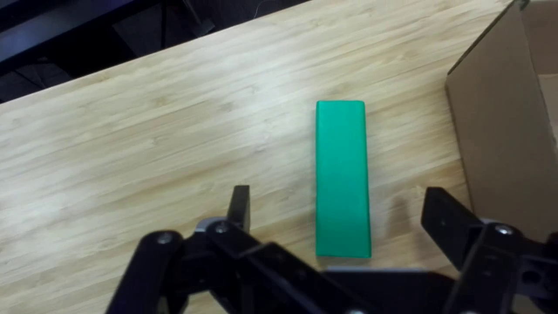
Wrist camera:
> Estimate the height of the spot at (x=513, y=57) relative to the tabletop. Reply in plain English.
Its height is 6.0 centimeters.
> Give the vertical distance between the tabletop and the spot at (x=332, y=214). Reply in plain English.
Its height is 1.7 centimeters.
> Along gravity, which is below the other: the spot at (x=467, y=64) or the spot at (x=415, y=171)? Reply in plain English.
The spot at (x=415, y=171) is lower.
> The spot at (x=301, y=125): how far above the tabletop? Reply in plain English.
Its height is 0.0 centimeters.
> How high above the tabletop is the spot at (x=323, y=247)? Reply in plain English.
Its height is 1.8 centimeters.
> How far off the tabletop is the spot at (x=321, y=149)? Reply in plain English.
Its height is 1.6 centimeters.
